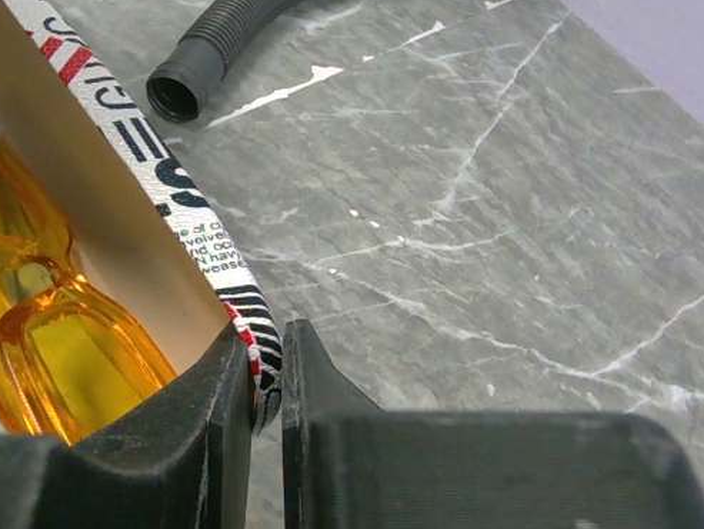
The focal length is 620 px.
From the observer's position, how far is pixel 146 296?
0.157 m

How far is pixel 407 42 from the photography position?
14.85 inches

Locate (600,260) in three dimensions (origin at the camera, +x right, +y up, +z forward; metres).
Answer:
(0.130, 0.002, 0.339)

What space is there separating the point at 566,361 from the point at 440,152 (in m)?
0.121

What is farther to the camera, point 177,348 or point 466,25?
point 466,25

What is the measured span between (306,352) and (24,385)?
0.084 meters

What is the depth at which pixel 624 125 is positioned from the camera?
1.445 ft

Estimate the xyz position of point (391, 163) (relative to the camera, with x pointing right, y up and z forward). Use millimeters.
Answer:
(19, 49, 307)

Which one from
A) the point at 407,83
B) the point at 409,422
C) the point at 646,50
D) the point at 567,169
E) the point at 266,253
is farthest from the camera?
the point at 646,50

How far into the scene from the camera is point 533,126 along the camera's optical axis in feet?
1.265

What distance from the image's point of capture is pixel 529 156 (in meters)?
0.364

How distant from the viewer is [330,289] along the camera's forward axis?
24.7 cm

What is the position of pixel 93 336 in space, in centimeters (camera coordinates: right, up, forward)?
(-7.0, -2.0, 16.2)

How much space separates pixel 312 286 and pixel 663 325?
0.649ft

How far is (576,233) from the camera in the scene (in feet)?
1.125

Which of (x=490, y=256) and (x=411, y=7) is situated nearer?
(x=490, y=256)

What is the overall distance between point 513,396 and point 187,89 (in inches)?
7.29

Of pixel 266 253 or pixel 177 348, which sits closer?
pixel 177 348

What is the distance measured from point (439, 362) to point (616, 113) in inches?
11.09

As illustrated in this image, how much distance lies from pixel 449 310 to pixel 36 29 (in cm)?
18.9

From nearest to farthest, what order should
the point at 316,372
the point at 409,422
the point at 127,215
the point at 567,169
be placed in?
the point at 409,422 → the point at 316,372 → the point at 127,215 → the point at 567,169

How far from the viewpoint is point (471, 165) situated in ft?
1.099

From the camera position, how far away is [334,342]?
235 mm
